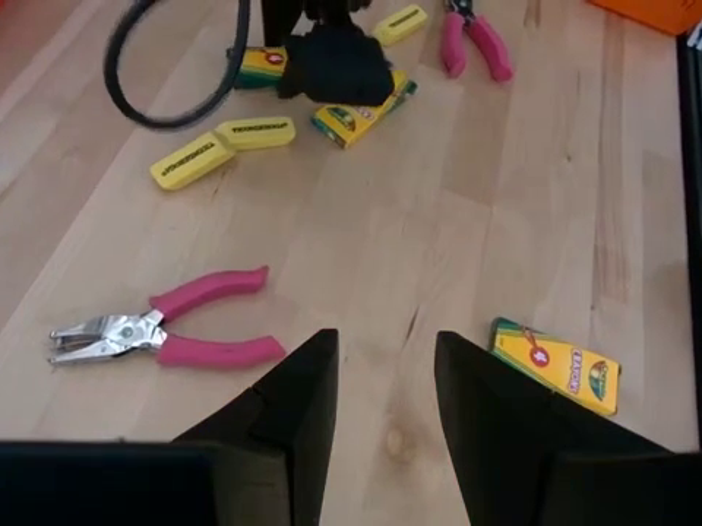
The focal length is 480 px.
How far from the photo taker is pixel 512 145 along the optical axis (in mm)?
436

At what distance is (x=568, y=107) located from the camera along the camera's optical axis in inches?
18.79

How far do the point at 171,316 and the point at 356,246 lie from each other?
5.46 inches

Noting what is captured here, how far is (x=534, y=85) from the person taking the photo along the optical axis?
479 mm

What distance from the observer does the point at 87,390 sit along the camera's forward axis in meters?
0.271

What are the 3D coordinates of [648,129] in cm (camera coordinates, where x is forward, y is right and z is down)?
(49.4, 30.8, -13.8)

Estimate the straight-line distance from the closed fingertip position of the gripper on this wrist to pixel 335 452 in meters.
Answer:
0.206

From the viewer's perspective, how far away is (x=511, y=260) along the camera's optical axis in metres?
0.382

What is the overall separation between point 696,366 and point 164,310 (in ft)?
1.358

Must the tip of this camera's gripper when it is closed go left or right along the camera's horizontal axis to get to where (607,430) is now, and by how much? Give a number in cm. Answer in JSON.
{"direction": "right", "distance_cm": 2.6}

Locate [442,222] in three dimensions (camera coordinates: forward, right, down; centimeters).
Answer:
(38.1, 7.3, -3.2)

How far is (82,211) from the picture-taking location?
0.315 meters

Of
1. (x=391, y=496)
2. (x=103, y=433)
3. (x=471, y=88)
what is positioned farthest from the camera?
(x=471, y=88)

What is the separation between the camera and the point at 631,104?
0.504 meters

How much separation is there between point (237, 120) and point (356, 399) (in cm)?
23.4

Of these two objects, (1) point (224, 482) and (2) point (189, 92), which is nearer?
(1) point (224, 482)

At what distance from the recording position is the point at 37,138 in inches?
12.96

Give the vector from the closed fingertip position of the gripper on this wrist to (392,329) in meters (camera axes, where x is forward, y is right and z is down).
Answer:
(0.223, 0.021, 0.026)

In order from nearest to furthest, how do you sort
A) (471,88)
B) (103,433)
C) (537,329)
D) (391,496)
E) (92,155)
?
(103,433)
(391,496)
(92,155)
(537,329)
(471,88)

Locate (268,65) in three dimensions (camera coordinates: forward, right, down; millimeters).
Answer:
(386, -68, -162)

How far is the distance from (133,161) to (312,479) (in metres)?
0.325

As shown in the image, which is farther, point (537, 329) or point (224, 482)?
point (537, 329)

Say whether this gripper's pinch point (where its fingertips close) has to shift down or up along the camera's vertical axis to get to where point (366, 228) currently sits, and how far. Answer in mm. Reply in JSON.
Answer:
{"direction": "up", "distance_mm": 46}

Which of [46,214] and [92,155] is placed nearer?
[46,214]

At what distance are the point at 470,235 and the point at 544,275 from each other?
6.8 centimetres

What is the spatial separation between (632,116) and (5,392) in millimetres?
588

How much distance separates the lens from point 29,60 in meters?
0.354
